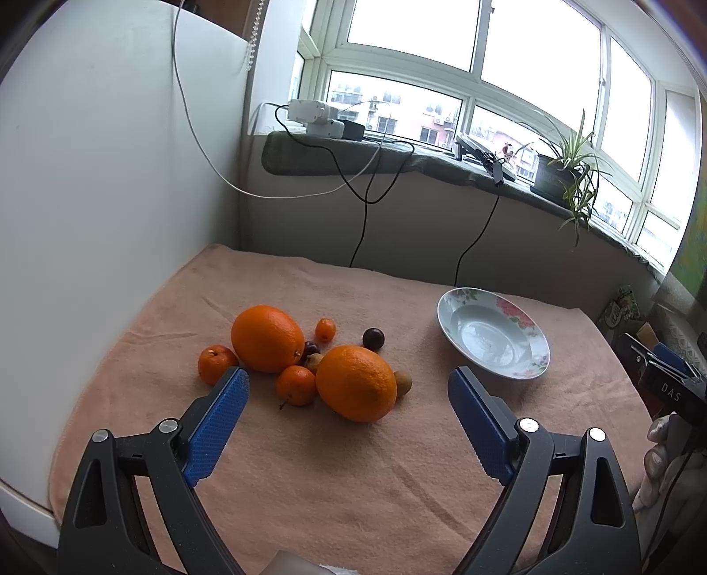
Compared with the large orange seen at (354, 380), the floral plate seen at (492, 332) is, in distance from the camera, farther.
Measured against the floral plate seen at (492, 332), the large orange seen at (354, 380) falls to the left in the image.
